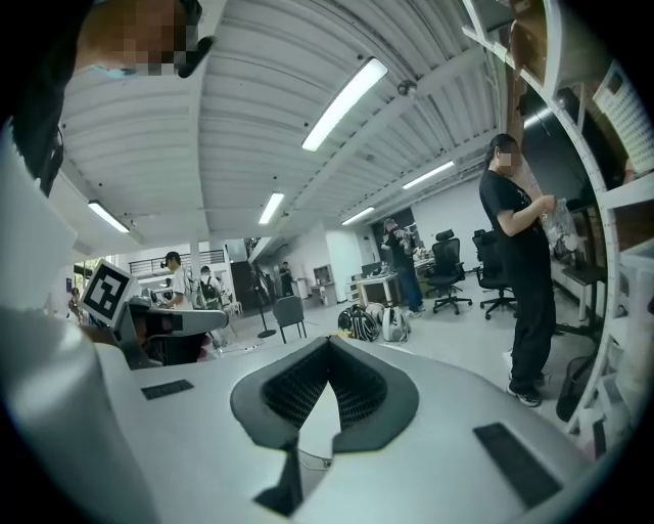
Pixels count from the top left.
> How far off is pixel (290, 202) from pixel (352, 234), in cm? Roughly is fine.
260 cm
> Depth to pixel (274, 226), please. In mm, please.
4638 mm
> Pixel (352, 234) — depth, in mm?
5397 mm
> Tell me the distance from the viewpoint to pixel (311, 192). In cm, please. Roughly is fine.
300 cm
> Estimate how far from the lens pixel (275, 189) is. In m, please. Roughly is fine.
2.89 m
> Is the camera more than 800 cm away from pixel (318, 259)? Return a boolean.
false
